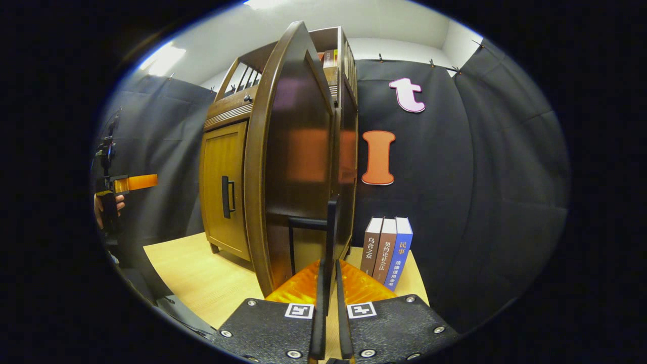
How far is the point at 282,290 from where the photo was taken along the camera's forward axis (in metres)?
0.083

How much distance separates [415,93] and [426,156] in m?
0.464

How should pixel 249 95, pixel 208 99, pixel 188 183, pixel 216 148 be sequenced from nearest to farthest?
pixel 249 95, pixel 216 148, pixel 188 183, pixel 208 99

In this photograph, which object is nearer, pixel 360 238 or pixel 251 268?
pixel 251 268

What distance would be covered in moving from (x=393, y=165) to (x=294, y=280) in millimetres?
814

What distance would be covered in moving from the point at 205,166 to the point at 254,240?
61.4 cm

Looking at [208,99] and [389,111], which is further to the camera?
[208,99]

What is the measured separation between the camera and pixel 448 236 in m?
0.679

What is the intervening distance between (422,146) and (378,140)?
254 mm

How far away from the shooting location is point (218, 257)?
583 millimetres

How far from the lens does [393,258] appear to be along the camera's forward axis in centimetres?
36.3

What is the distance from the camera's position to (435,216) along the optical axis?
0.719 m

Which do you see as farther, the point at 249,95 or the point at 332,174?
the point at 249,95

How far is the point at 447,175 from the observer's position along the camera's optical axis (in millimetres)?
690

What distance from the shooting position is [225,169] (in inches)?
19.02

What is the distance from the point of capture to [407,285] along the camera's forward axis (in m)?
0.420

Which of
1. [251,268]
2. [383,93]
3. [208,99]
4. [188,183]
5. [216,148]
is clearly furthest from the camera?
[208,99]

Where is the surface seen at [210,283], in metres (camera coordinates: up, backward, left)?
(-0.409, -0.373, 0.425)

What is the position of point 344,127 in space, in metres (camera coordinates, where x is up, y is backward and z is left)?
(0.183, -0.414, -0.055)

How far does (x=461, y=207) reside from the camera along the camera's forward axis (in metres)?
0.651

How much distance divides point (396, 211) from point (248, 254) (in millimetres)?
733

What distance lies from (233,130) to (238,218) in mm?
341

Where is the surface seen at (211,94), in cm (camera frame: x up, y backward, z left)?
(111.4, -112.4, 122.0)
